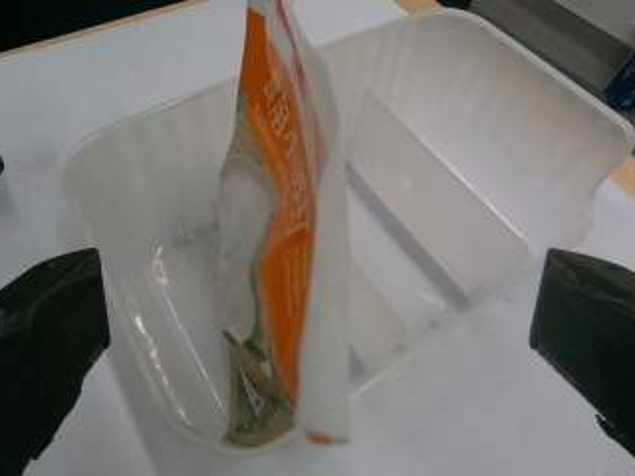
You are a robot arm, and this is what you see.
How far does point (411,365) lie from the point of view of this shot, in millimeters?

around 234 mm

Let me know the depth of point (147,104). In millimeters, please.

around 314 mm

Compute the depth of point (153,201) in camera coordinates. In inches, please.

around 8.9 in

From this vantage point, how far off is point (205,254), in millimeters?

around 255 mm

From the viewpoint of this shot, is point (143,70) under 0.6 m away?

yes

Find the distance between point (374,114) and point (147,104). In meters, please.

around 0.172 m

